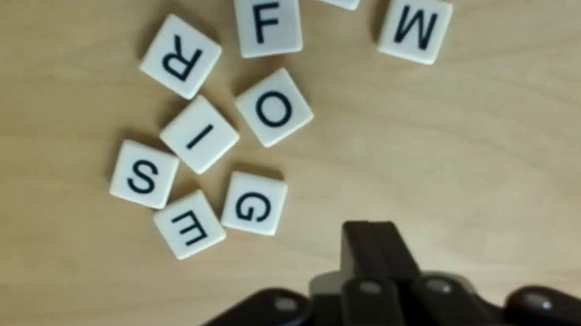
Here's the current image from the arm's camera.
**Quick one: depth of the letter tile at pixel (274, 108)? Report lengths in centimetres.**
18.8cm

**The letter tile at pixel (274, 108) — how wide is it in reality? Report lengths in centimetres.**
1.9cm

